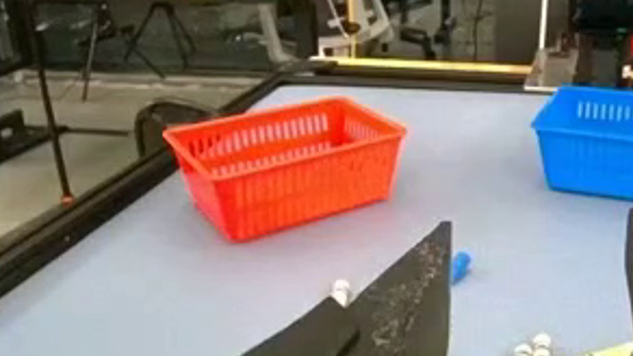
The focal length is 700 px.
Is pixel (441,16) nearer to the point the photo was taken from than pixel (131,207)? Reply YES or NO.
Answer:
NO
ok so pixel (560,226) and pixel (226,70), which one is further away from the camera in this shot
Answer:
Pixel (226,70)
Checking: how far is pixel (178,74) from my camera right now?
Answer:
3.92 m
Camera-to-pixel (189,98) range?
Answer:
3.61 m
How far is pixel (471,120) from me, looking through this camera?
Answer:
0.69 m
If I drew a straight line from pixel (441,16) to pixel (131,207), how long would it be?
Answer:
3.28 m
